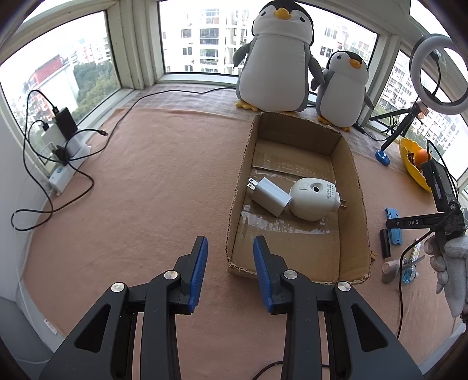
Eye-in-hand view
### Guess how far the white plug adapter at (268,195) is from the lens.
I'd estimate 22.1 cm.

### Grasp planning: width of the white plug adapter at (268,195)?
3.4 cm

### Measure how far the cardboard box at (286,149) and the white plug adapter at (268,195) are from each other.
I get 14.0 cm.

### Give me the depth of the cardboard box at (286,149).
About 31.6 cm from the camera.

